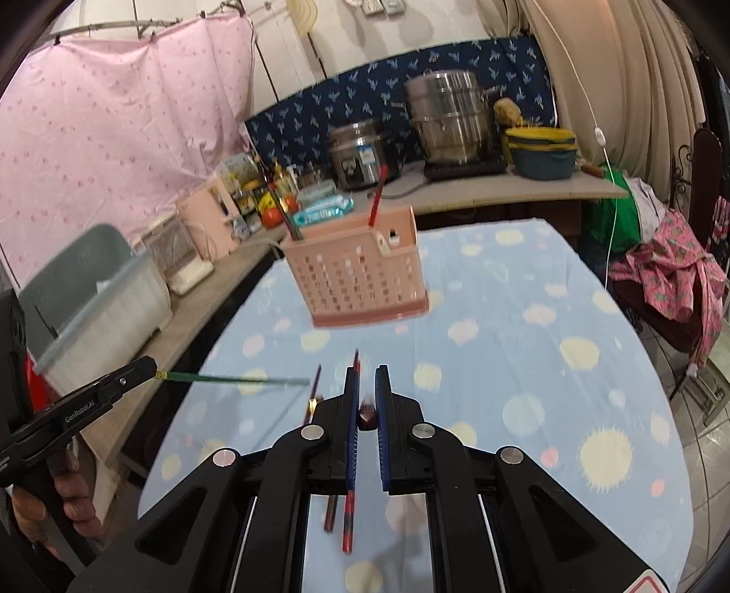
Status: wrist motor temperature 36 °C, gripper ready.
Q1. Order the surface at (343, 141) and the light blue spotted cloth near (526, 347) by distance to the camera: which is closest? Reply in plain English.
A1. The light blue spotted cloth near (526, 347) is closest.

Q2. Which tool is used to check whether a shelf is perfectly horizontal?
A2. A spirit level

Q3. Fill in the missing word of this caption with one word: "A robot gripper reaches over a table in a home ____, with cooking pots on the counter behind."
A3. Kitchen

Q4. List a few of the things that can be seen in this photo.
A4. Table, basket, chopsticks, metal pots, curtains

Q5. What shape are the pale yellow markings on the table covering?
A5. They are roughly round, like spots.

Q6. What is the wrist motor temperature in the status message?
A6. 36 °C

